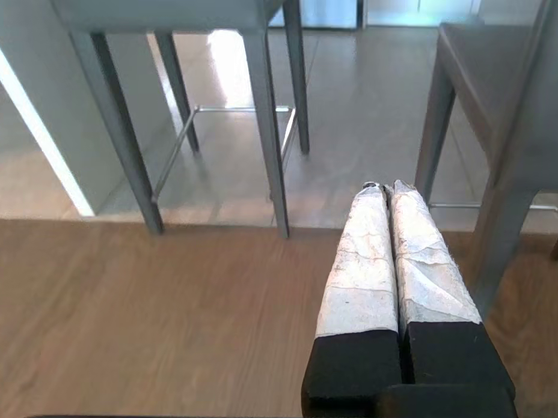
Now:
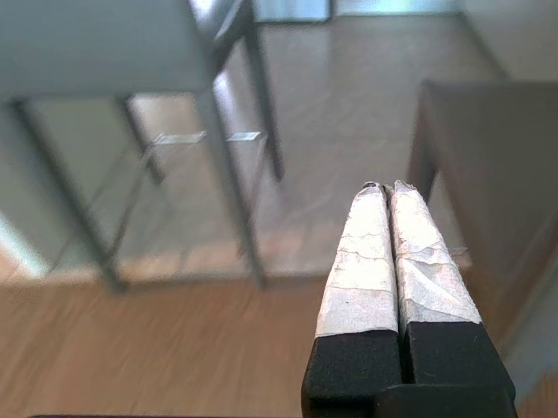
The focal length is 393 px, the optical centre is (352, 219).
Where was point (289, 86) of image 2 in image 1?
[318, 79]
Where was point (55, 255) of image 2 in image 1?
[103, 198]
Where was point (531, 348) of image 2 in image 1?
[521, 153]
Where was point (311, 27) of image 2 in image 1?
[340, 35]
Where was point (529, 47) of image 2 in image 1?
hidden
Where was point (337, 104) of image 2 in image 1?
[361, 95]
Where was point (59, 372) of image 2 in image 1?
[101, 291]
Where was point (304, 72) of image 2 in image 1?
[332, 69]
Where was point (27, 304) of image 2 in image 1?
[76, 238]
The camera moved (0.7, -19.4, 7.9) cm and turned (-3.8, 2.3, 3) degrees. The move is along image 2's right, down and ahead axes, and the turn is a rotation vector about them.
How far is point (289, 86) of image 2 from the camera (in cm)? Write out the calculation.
Match in image 1: (318, 79)
Lens distortion: small
With the camera's turn undone = (318, 79) rotated by (3.8, -2.3, -3) degrees = (293, 51)
Parallax in y = 51 - 86 = -35 px
Pixels from centre = 51 - 219 = -168 px
Depth = (focal length · move down - pixels from centre · move ahead) / parallax = (393 · (-19.4) - (-168) · 7.9) / (-35) = (-7624.2 - (-1327.2)) / (-35) = -6297 / (-35) = 179.9 cm
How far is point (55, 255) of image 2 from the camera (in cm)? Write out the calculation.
Match in image 1: (103, 198)
Lens distortion: small
With the camera's turn undone = (103, 198) rotated by (3.8, -2.3, -3) degrees = (78, 185)
Parallax in y = 185 - 255 = -70 px
Pixels from centre = 185 - 219 = -34 px
Depth = (focal length · move down - pixels from centre · move ahead) / parallax = (393 · (-19.4) - (-34) · 7.9) / (-70) = (-7624.2 - (-268.6)) / (-70) = -7355.6 / (-70) = 105.1 cm
